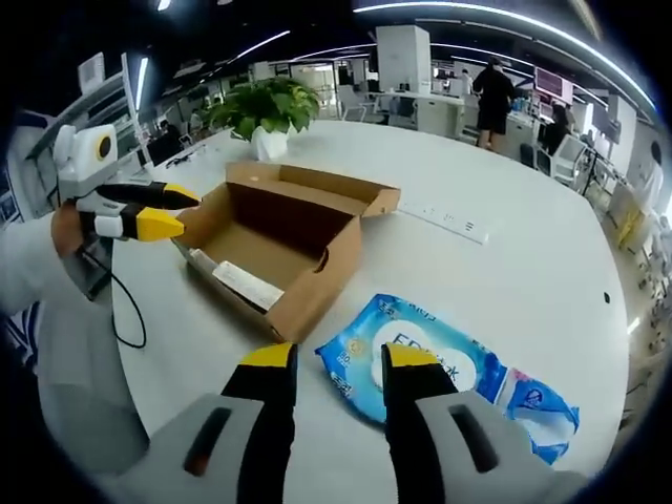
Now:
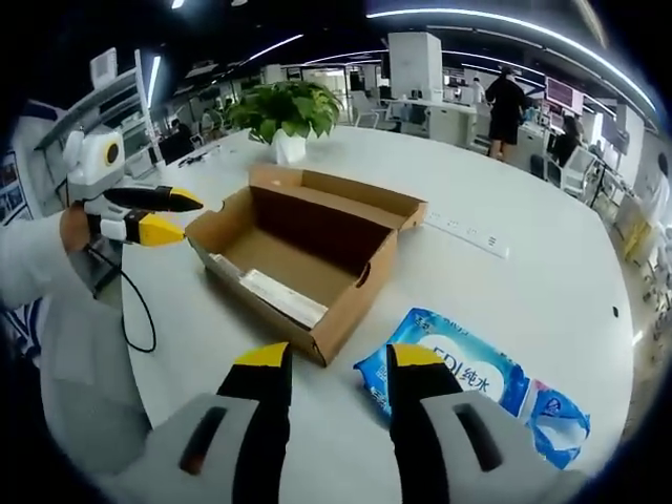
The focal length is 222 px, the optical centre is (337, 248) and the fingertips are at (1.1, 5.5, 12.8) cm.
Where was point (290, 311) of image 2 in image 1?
[252, 297]
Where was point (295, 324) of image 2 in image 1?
[253, 309]
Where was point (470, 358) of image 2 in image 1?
[438, 345]
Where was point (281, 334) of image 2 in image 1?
[248, 320]
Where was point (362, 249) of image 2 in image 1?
[329, 237]
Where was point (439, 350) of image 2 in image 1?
[403, 336]
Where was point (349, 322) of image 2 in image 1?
[312, 308]
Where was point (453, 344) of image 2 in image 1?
[419, 331]
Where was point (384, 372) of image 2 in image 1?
[345, 357]
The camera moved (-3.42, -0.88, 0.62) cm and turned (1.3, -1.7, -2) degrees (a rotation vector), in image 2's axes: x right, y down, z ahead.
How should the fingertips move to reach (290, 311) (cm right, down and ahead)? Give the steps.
Same point in image 1: (252, 297)
Lens distortion: too large to triangulate
Estimated depth: about 20.6 cm
Right of the camera: about -4.6 cm
Down from the camera: about 6.1 cm
Offset = (right, down, depth) - fingertips = (-4.6, 6.1, 20.6) - (1.1, 5.5, 12.8) = (-5.7, 0.6, 7.8) cm
Between the fingers? no
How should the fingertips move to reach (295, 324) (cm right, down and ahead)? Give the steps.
Same point in image 1: (253, 309)
Lens distortion: too large to triangulate
Estimated depth: about 17.2 cm
Right of the camera: about -3.5 cm
Down from the camera: about 6.3 cm
Offset = (right, down, depth) - fingertips = (-3.5, 6.3, 17.2) - (1.1, 5.5, 12.8) = (-4.6, 0.8, 4.4) cm
Between the fingers? no
